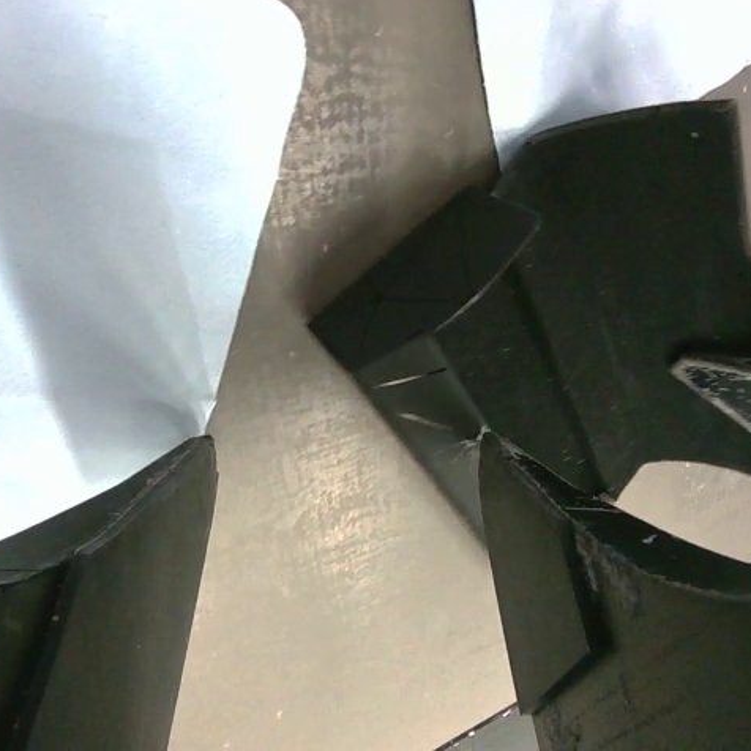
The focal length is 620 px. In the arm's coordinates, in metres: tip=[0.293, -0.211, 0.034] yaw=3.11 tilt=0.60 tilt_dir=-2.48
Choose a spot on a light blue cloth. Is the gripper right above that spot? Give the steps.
Light blue cloth: pixel (54, 163)
Where the gripper would land: (309, 412)
Offset right in the picture ≈ -0.049 m
Offset up in the picture ≈ 0.069 m
Picture right, in the arm's axes = (cos(yaw), sin(yaw)) = (cos(3.11), sin(3.11)) = (-1.000, 0.032)
Picture up, in the arm's axes = (-sin(yaw), cos(yaw)) = (-0.032, -1.000)
Move = offset right × picture right + offset up × picture up = -0.049 × (-1.000, 0.032) + 0.069 × (-0.032, -1.000) = (0.047, -0.071) m
Goal = tip + move = (0.293, -0.211) + (0.047, -0.071) = (0.340, -0.282) m
Distance to move = √(0.047² + (-0.071)²) = 0.085 m
Lined up (within 0.02 m)? 0.085 ≥ 0.02, so no
